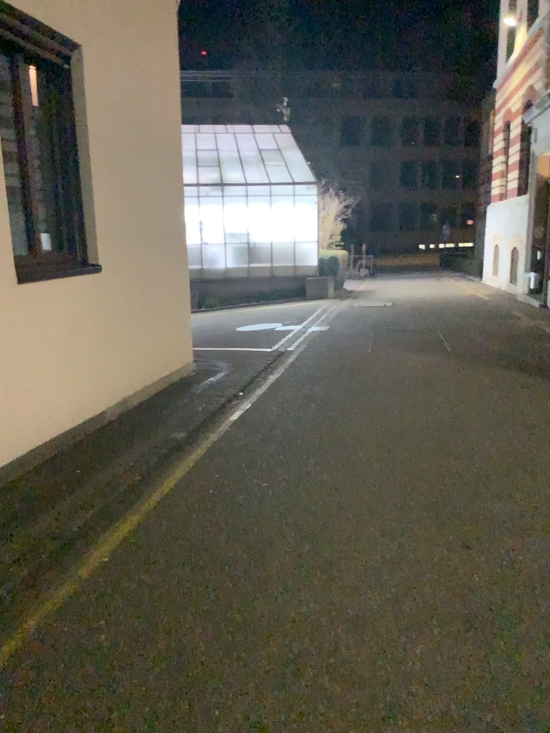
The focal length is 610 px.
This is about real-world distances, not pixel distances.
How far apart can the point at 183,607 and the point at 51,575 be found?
738 millimetres

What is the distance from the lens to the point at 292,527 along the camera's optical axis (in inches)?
130

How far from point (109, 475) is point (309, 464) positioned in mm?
1365

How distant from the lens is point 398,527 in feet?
10.6

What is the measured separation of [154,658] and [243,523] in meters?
1.13

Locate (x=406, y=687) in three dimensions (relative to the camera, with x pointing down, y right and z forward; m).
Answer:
(1.11, 0.45, 2.06)

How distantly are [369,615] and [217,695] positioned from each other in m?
0.71

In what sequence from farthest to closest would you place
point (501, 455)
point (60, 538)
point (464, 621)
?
point (501, 455), point (60, 538), point (464, 621)

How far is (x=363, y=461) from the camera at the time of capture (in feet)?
13.9

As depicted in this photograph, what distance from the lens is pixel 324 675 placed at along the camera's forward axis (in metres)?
2.14

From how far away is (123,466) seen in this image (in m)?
4.25

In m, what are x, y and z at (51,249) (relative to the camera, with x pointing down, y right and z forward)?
(-0.85, -1.74, 4.75)

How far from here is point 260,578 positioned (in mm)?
2799

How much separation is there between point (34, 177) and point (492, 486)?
3.91 metres

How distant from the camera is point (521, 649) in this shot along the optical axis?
7.34ft

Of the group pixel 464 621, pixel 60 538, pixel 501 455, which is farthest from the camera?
pixel 501 455

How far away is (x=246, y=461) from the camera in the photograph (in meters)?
4.33

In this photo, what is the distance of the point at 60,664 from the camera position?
2.27 metres

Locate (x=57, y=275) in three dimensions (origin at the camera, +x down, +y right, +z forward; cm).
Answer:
(-63, -162, 455)

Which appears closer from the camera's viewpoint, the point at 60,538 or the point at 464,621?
the point at 464,621

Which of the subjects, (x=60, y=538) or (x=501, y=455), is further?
(x=501, y=455)

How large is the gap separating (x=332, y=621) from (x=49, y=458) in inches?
104
